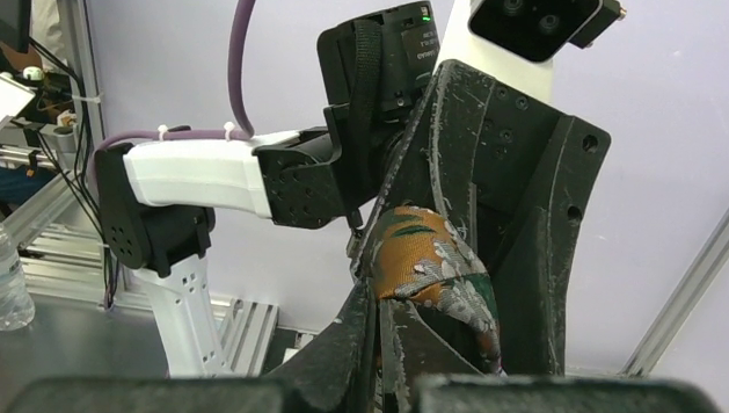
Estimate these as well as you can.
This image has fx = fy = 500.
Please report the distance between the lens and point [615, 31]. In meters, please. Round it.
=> 0.66 m
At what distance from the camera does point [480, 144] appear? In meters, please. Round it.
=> 0.21 m
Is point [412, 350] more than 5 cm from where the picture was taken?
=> yes
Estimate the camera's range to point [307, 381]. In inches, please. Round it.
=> 3 in
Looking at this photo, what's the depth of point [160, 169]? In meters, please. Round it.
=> 0.43 m
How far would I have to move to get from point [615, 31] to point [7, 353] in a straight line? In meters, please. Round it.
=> 1.02 m
